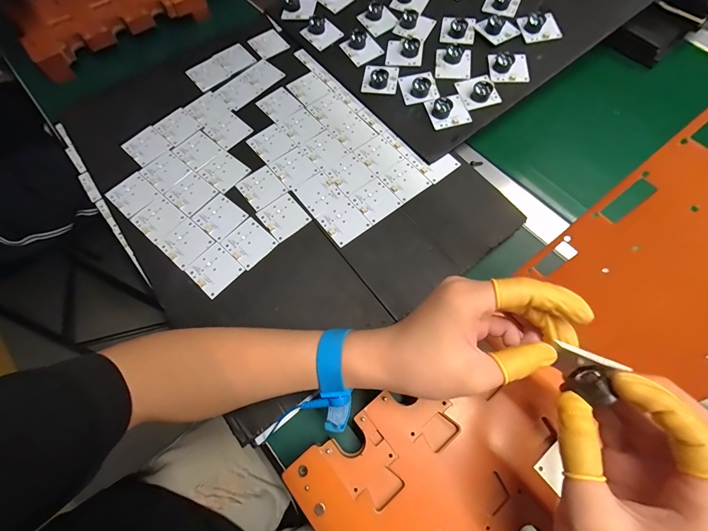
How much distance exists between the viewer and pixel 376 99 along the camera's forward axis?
0.410 metres

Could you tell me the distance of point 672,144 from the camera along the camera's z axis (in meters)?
0.199

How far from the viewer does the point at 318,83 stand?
42.6 centimetres

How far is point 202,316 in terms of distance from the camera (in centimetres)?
32.2

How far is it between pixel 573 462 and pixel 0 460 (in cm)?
36.4

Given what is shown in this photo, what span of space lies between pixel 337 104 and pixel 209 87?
0.566ft

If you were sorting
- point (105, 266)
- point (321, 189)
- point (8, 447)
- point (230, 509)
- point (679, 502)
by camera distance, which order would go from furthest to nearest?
point (105, 266) → point (230, 509) → point (321, 189) → point (8, 447) → point (679, 502)

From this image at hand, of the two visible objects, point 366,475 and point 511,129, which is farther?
point 511,129

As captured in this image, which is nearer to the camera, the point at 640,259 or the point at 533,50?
the point at 640,259

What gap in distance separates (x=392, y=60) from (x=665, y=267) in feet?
1.239

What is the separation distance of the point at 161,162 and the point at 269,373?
29.6 cm

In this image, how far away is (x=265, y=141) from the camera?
1.294 feet

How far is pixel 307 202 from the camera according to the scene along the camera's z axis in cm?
36.0

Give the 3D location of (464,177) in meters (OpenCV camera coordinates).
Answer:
(0.129, -0.103, 0.377)

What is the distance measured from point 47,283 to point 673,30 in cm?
110.3

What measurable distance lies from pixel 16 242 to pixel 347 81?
0.555 metres

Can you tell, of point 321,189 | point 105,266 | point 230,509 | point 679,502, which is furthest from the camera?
point 105,266

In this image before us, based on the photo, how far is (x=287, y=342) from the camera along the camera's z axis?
0.244 m

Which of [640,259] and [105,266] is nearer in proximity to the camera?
[640,259]

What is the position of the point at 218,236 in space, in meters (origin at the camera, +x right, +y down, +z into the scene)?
(-0.146, -0.031, 0.346)

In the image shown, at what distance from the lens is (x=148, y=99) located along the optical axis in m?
0.528

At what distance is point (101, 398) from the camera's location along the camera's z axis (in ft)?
0.788

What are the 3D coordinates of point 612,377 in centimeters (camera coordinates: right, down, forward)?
(14.6, 6.3, 18.2)
